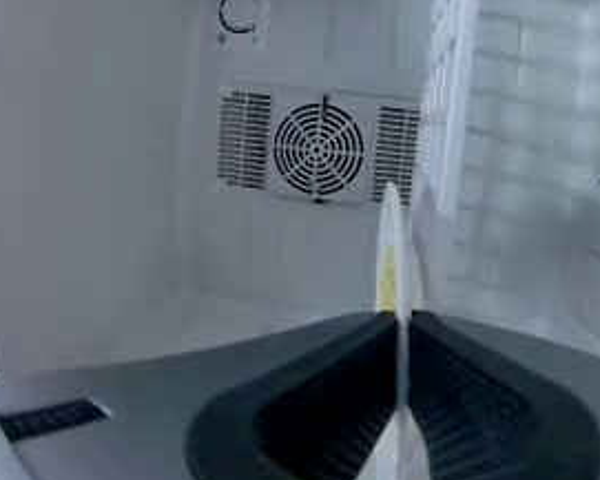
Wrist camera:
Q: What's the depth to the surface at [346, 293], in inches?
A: 13.2 inches
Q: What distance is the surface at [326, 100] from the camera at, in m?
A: 0.274 metres
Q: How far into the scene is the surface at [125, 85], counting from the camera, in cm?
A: 24.3 centimetres
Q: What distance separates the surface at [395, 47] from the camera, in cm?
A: 25.0 centimetres
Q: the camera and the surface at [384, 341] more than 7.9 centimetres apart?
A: yes
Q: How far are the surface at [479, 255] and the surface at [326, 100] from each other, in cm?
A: 20.3 centimetres
